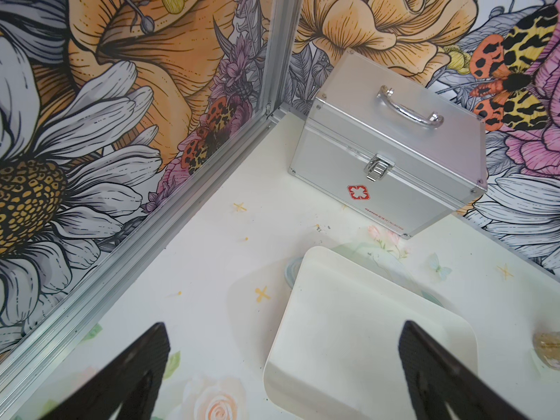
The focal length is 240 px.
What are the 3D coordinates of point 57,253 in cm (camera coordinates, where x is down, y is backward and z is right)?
(4.7, -28.0, -25.5)

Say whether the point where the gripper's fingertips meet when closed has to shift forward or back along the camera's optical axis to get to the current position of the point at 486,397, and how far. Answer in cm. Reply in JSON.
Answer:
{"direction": "back", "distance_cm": 3.7}

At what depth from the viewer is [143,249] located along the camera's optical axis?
34.9cm

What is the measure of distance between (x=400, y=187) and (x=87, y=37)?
1.244ft

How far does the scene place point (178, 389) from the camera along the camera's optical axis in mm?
277

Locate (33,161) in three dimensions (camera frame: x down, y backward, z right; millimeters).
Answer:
(-39, -205, -208)

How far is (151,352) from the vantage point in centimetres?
8.7

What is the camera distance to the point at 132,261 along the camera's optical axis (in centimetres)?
34.0

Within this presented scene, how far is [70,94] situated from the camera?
0.660ft

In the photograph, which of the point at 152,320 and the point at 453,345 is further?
the point at 453,345

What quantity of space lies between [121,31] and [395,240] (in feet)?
1.482

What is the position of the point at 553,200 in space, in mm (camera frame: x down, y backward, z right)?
(-15, -385, 467)

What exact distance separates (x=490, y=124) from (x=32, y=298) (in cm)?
67.0

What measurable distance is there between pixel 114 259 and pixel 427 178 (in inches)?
18.34

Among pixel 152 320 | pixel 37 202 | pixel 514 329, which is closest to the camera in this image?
pixel 37 202

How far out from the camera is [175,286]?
324 mm

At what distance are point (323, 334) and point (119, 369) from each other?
0.299 m

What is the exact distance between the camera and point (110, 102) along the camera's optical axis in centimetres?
23.4

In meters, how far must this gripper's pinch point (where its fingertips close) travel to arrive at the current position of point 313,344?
0.257

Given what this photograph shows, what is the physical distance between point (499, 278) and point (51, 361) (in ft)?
2.215

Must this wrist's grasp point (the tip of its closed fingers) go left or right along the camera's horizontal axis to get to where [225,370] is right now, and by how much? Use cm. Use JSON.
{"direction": "left", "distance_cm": 6.8}

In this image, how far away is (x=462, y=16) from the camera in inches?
11.84

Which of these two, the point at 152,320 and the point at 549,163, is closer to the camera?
the point at 152,320

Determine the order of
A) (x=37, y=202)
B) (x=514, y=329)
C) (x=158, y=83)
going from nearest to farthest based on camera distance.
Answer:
(x=37, y=202)
(x=158, y=83)
(x=514, y=329)

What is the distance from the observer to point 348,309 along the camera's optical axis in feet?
1.135

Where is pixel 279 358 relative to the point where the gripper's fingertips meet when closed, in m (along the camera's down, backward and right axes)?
(0.130, -0.209, -0.004)
